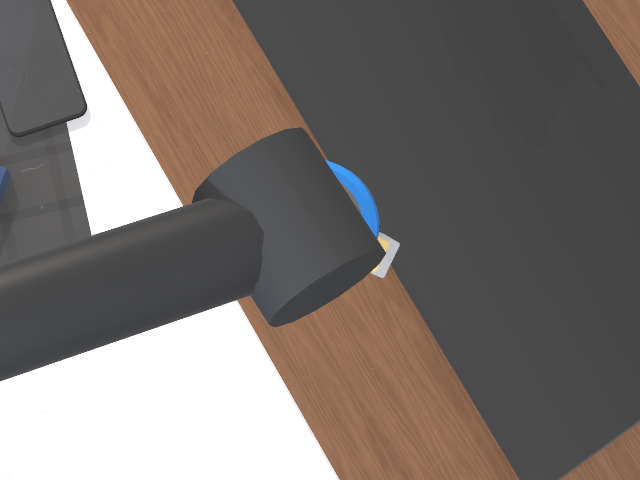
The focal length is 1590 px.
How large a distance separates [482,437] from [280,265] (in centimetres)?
124.1

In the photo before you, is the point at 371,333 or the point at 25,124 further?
the point at 371,333

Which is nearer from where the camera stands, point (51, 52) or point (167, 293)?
point (167, 293)

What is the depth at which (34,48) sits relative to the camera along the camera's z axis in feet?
4.674

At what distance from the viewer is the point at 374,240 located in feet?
2.752

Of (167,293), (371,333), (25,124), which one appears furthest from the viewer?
(371,333)

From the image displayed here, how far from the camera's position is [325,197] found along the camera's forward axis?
83.1 centimetres

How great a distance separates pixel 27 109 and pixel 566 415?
0.619 metres

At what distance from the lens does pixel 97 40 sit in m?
2.151

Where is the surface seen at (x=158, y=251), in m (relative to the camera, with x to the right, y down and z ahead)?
(-0.082, 0.006, 0.809)

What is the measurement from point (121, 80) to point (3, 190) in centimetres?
76.5

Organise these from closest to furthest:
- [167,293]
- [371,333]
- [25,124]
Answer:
[167,293], [25,124], [371,333]

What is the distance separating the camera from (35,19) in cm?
143.2

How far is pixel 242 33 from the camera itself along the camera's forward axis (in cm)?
215.7

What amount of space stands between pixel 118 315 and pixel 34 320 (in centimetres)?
4.3

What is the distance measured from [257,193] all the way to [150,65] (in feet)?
4.424

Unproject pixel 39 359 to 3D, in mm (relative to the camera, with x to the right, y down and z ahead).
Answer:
(-141, 60, 797)

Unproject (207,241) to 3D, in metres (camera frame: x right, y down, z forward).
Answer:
(-0.058, 0.001, 0.816)

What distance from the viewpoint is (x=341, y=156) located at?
2012mm

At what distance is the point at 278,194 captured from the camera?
825 mm

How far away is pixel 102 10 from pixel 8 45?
2.463 feet

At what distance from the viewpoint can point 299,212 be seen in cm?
82.3
